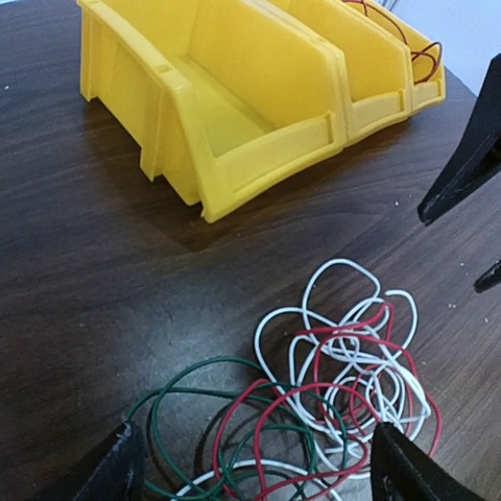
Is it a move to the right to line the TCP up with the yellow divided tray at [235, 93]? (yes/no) No
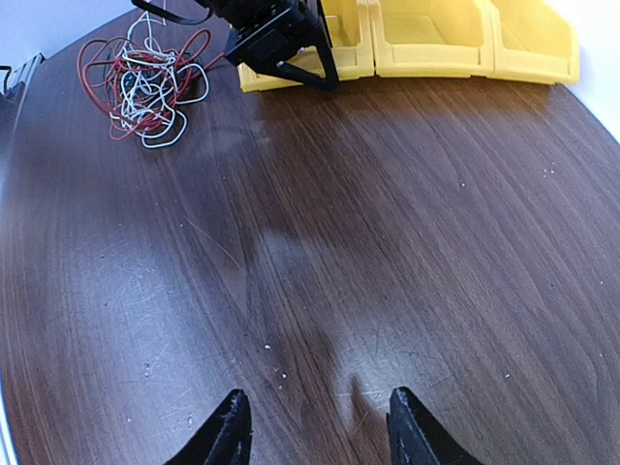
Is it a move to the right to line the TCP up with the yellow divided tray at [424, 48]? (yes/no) Yes
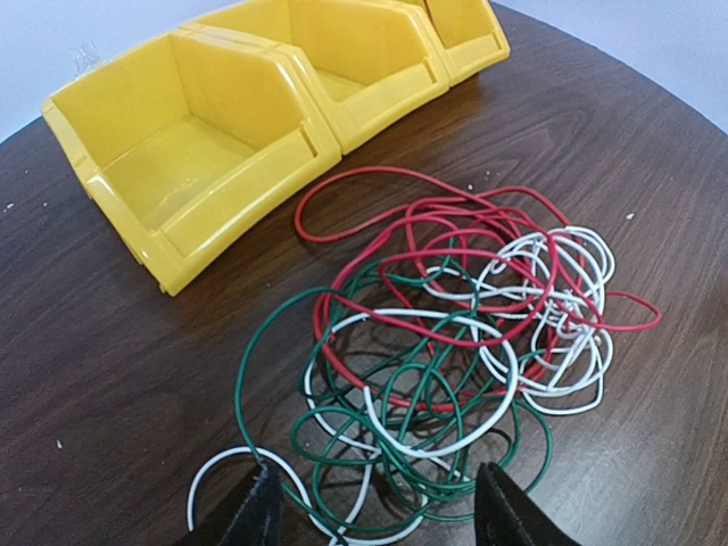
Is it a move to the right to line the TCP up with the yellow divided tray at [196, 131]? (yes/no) No
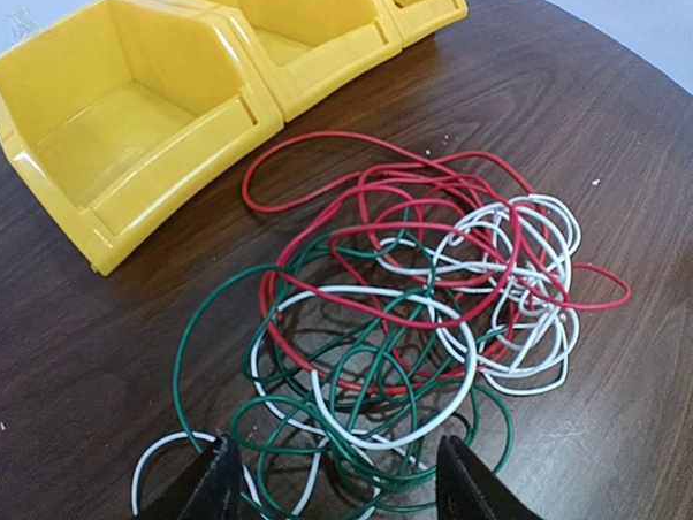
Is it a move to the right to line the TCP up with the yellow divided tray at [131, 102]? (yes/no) No
